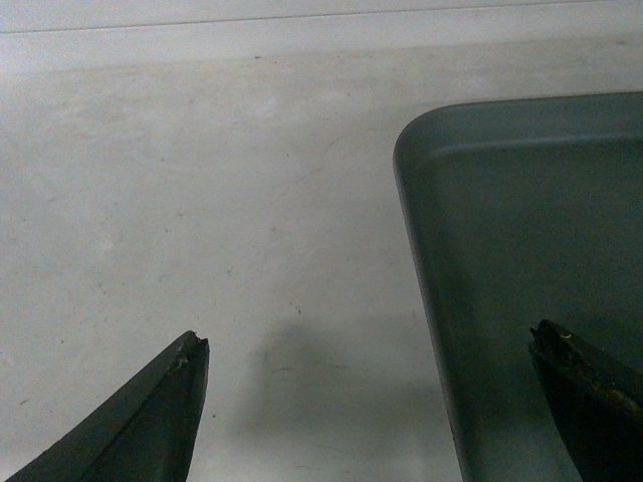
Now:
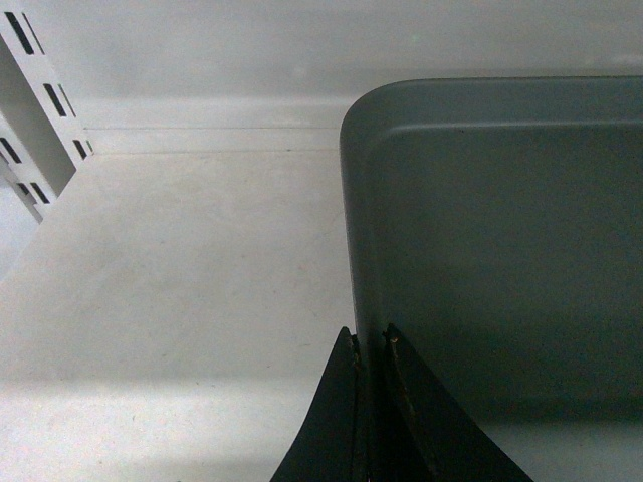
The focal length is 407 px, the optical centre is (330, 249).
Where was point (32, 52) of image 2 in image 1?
out of view
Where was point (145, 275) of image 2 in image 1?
[15, 255]
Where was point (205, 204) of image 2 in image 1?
[127, 138]
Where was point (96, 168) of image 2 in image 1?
out of view
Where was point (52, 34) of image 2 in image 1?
out of view
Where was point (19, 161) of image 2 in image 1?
out of view
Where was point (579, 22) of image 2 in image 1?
out of view
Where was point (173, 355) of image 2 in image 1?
[39, 401]
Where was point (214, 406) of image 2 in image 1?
out of view
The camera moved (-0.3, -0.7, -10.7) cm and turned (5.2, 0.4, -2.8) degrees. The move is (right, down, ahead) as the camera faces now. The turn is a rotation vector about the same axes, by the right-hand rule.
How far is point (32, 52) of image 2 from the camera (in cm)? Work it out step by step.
Match in image 1: out of view, so can't triangulate
Estimated depth: about 30.2 cm
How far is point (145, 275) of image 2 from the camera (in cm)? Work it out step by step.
Match in image 1: (15, 255)
Lens distortion: small
Without the rotation = (15, 255) rotated by (-5.2, -0.4, 2.8) degrees = (8, 277)
Disparity in x = 8 - 145 = -137 px
Pixels from centre = 8 - 330 = -322 px
Depth = (focal length * move right - pixels from centre * move ahead) / disparity = (407 * (-0.3) - (-322) * (-10.7)) / (-137) = (-122.1 - 3445.4) / (-137) = -3567.5 / (-137) = 26.0 cm
